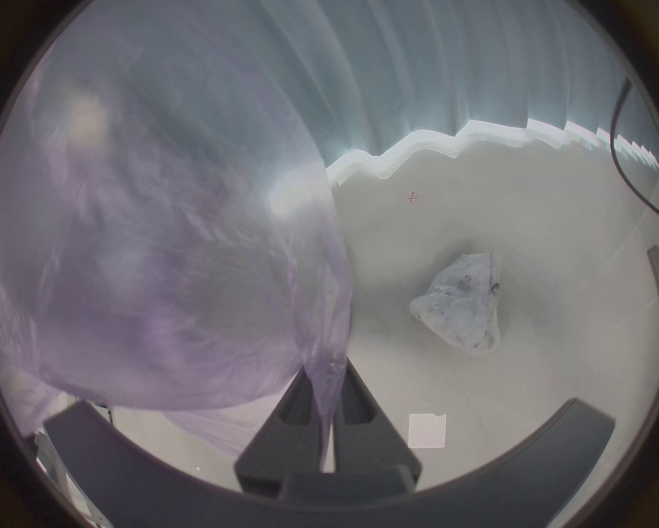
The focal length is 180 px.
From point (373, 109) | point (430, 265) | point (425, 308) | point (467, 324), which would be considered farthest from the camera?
point (373, 109)

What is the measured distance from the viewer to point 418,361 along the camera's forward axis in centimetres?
20.5

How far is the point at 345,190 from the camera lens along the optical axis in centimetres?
45.5

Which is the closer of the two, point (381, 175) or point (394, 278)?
point (394, 278)

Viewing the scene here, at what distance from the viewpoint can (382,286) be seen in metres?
0.28

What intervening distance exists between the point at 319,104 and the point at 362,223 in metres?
0.35

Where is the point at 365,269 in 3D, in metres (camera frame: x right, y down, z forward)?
(0.064, 0.010, 0.311)

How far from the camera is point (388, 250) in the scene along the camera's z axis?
0.31 meters

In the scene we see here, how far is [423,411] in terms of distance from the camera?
168mm

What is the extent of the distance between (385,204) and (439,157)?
0.21 m

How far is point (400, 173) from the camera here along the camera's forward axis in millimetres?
398

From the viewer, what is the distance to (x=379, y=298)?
0.902ft

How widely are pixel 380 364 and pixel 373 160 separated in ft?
1.69

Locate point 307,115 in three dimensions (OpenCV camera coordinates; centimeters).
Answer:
(-5.7, -38.2, 37.6)

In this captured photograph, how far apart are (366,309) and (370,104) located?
45.3cm

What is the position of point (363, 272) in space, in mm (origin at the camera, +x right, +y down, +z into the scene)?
(61, 14, 310)

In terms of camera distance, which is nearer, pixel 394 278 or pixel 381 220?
pixel 394 278

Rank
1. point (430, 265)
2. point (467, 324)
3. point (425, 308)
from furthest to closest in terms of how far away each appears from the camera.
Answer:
point (430, 265) → point (425, 308) → point (467, 324)

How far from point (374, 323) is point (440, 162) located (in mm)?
409

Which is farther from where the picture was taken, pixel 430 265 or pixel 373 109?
pixel 373 109

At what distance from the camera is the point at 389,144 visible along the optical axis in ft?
1.34

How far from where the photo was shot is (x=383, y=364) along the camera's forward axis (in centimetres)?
22.2

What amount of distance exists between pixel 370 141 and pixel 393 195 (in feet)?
0.54
